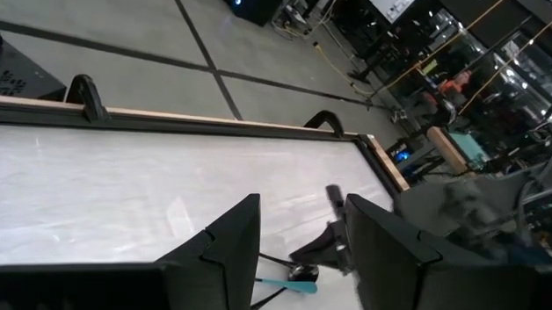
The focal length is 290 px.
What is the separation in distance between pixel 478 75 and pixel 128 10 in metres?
4.205

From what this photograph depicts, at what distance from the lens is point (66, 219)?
28.7 cm

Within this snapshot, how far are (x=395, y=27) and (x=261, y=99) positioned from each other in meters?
2.816

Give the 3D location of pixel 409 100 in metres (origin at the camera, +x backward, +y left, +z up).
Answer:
(-4.415, -2.072, 0.848)

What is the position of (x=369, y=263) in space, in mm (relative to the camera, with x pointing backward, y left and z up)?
(-83, -28, -32)

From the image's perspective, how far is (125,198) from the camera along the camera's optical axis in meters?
0.338

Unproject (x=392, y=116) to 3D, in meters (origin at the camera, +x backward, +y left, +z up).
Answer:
(-4.778, -1.959, 0.651)

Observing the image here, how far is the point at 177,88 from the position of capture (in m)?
1.877

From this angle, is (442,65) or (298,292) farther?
(442,65)

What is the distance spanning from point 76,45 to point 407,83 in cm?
427.7

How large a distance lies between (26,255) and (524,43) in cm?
513.2

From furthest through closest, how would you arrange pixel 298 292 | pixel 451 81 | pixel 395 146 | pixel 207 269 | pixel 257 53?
1. pixel 451 81
2. pixel 257 53
3. pixel 395 146
4. pixel 298 292
5. pixel 207 269

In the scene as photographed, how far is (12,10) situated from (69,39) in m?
0.252

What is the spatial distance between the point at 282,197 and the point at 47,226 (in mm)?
338

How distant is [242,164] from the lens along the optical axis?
0.501 meters

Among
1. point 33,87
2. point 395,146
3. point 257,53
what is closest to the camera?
point 33,87

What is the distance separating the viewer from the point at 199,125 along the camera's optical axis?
1.564ft

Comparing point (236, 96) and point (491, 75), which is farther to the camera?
point (491, 75)

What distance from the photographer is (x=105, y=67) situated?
1.613m

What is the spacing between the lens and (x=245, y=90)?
2.408 metres

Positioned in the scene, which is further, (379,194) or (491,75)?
(491,75)

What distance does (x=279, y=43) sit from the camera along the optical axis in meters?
3.593

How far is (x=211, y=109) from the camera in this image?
6.439 feet
